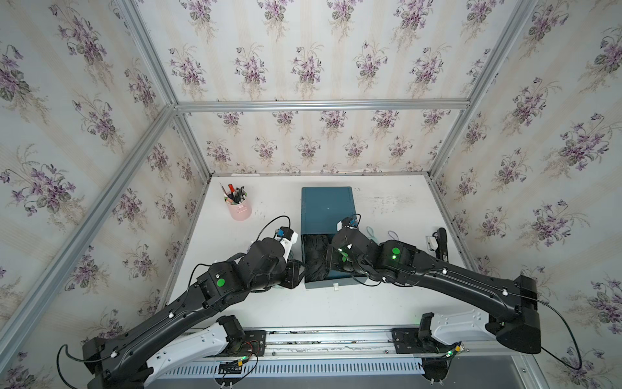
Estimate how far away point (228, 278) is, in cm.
46.8
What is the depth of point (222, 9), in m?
0.746
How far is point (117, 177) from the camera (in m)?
0.676
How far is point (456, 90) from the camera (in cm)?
95.2
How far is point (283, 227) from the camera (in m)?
0.621
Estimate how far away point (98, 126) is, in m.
0.641
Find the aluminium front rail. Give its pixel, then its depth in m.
(278, 344), 0.762 m
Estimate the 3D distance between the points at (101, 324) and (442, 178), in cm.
143.0
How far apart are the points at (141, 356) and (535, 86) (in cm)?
121.0
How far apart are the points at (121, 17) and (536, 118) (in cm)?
130.5
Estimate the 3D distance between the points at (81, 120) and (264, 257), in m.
0.588
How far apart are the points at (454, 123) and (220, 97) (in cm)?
100.7
